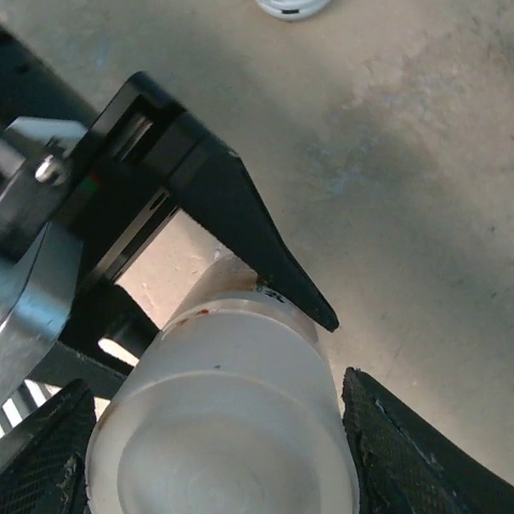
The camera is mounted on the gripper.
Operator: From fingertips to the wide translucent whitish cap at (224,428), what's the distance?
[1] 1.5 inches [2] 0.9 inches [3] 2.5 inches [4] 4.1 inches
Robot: 2
